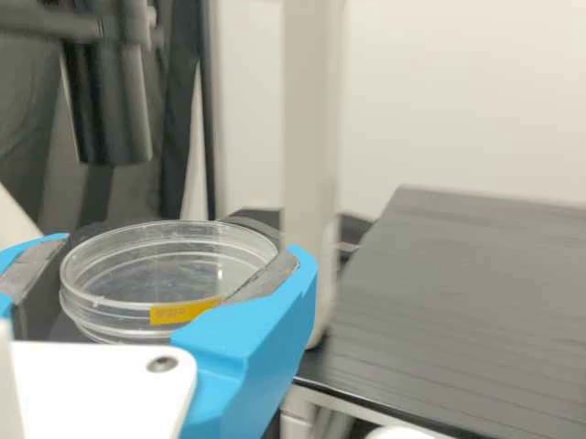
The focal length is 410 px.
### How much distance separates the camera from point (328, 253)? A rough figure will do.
25 cm

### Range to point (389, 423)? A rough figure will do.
23 cm

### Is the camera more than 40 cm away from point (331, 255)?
no

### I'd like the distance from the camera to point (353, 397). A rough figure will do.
23 cm

